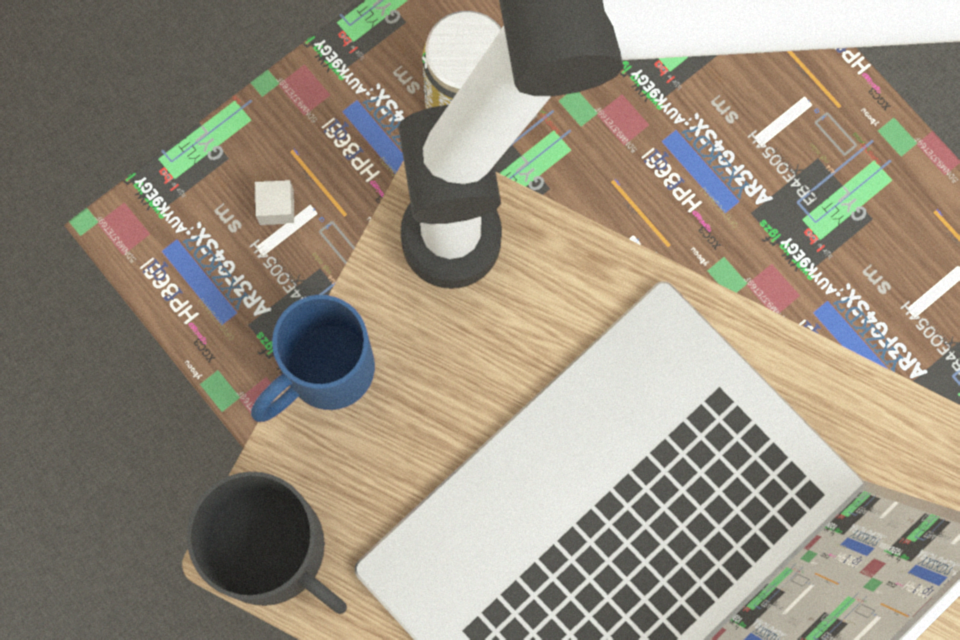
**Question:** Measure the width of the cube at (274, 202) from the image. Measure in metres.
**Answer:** 0.03

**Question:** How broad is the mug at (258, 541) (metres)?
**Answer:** 0.10

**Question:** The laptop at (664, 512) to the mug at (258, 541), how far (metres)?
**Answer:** 0.30

